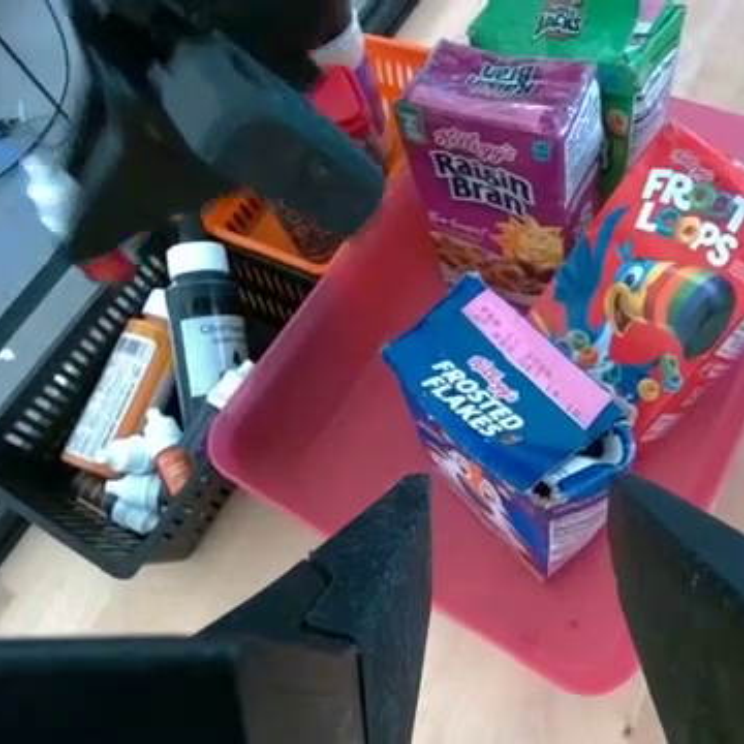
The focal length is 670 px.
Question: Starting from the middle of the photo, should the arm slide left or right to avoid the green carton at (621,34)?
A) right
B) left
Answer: B

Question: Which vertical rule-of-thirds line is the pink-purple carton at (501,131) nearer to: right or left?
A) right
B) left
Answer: A

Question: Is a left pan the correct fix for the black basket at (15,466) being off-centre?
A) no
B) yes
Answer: B

